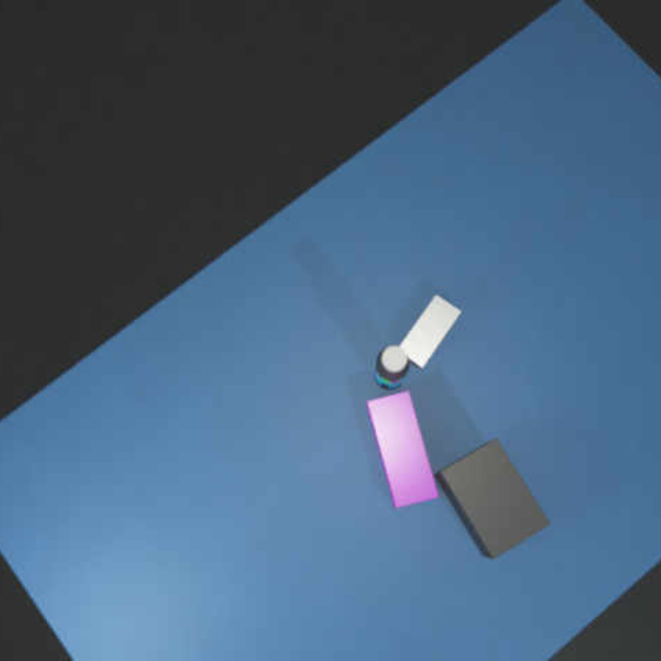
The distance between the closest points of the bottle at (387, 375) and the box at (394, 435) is 11mm.
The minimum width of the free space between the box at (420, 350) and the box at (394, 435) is 37mm.
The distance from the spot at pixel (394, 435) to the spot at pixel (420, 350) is 120mm.
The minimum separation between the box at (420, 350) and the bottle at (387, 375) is 7mm.
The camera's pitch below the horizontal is 77°.
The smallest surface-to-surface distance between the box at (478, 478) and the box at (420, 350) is 125mm.
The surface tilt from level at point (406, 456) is 0°.
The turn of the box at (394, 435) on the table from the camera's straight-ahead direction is 12°.
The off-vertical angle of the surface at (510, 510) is 90°.
